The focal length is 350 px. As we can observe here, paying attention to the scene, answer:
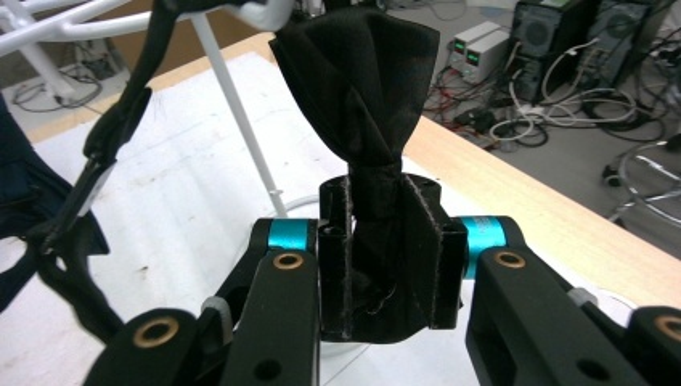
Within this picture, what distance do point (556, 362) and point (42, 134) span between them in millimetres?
627

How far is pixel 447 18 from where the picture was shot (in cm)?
201.6

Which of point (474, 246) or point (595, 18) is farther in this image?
point (595, 18)

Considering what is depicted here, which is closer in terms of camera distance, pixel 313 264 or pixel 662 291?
pixel 313 264

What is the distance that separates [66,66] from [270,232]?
7.914ft

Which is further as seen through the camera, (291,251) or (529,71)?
(529,71)

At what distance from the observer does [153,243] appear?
0.308 meters

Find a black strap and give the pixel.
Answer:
(87, 193)

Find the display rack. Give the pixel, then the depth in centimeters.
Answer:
[246, 131], 17.2 centimeters

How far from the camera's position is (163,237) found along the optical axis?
31.3 centimetres

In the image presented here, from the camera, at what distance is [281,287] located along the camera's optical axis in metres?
0.060

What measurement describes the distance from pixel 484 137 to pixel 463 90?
320 millimetres

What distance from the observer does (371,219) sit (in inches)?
3.87

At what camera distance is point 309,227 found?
0.085 m

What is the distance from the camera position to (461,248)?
0.248ft

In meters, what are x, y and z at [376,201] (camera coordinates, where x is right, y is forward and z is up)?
(0.010, 0.097, -0.003)

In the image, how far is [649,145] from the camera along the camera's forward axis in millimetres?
1036

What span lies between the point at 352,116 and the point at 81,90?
2262 mm

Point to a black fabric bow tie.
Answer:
[378, 105]

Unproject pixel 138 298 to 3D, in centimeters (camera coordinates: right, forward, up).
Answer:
(-15.8, 27.3, -8.3)
